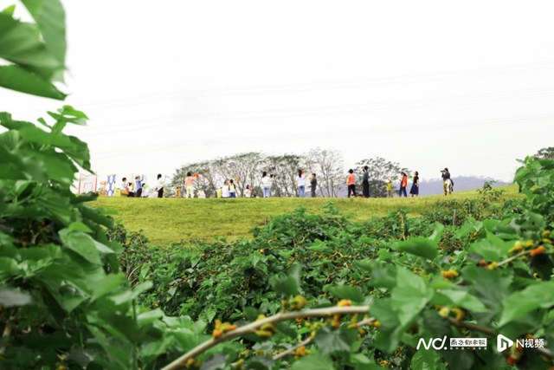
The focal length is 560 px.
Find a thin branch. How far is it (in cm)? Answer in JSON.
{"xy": [311, 340], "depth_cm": 112.1}
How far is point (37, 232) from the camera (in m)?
1.376
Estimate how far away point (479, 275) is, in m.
1.070
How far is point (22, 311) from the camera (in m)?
1.311
